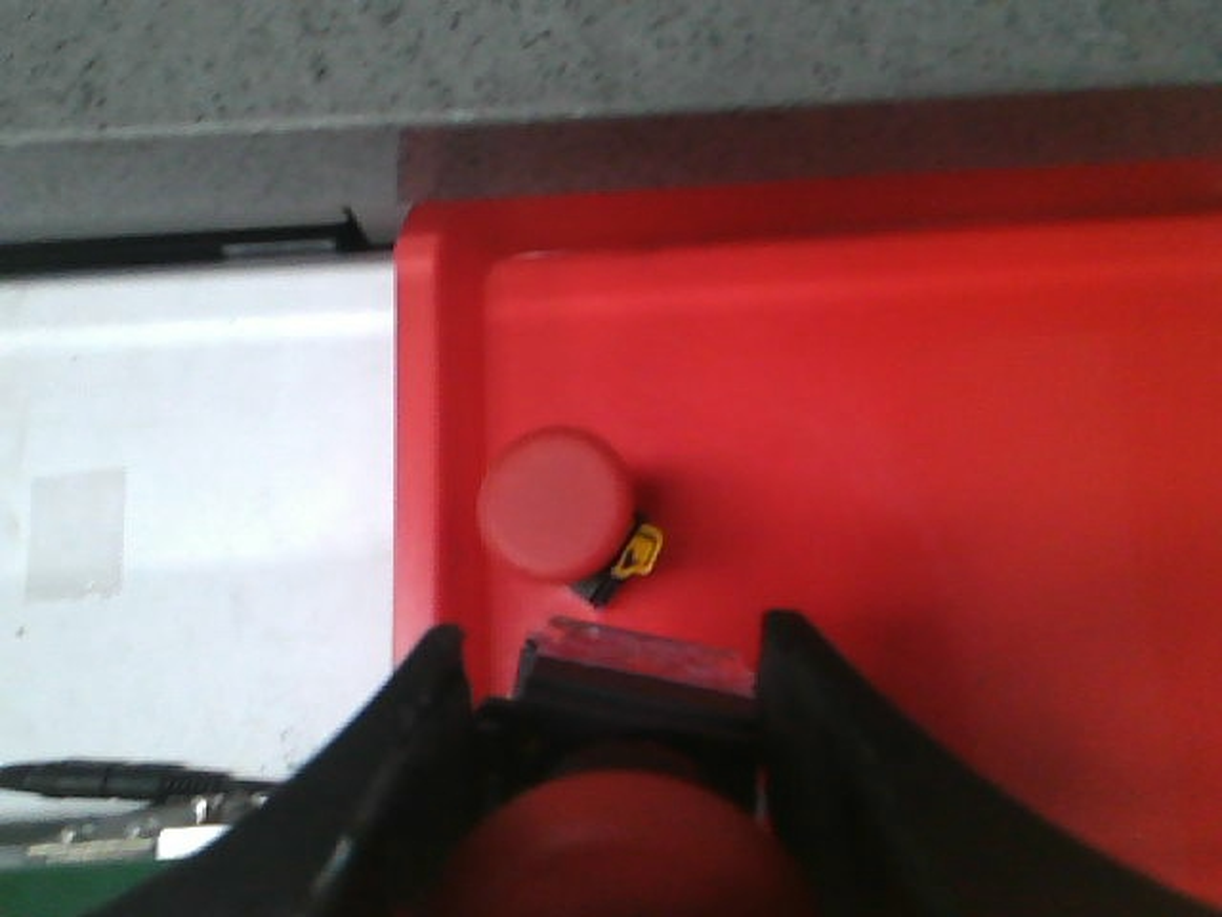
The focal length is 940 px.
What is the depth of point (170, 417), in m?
0.321
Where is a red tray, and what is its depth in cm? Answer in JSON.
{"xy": [909, 409], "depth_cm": 31.1}
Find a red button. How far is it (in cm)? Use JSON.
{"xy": [558, 514], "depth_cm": 22.9}
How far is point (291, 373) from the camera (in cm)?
32.4
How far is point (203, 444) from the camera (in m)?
0.318
